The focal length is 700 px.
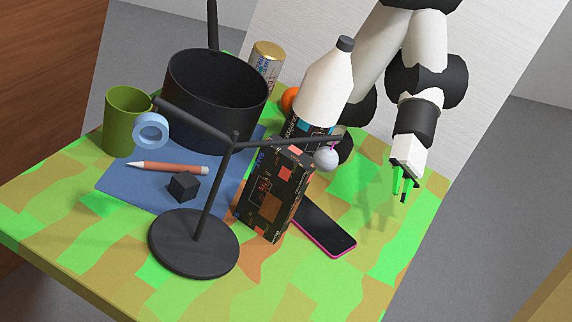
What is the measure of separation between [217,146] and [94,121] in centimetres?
157.0

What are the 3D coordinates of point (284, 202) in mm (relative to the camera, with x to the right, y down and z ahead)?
(-3, 68, 1156)

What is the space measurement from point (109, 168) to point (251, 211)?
0.842ft

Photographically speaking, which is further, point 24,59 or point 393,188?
point 24,59

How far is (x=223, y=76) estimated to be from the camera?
1.448m

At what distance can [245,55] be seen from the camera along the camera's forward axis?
181.7 centimetres

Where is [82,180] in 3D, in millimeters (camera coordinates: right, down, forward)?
(-338, 32, 1168)

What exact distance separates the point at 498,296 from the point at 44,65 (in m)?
1.957

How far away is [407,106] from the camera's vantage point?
1279 mm

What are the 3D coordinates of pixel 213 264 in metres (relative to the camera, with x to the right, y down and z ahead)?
(-0.114, 0.162, 1.102)

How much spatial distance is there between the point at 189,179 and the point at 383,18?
1.440 ft

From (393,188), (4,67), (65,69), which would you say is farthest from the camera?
(65,69)

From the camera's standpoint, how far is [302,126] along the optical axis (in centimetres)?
125.4

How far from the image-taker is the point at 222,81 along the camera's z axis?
4.772 feet

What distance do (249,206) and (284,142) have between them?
8.40 inches

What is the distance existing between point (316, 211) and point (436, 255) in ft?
5.455

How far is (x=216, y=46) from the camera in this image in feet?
4.670

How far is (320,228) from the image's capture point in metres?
1.269

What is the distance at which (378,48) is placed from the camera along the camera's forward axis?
1266 mm

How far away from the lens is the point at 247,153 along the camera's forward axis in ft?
4.533

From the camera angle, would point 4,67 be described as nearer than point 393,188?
No

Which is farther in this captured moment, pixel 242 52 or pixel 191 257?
pixel 242 52

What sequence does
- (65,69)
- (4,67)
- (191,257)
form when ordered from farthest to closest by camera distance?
1. (65,69)
2. (4,67)
3. (191,257)
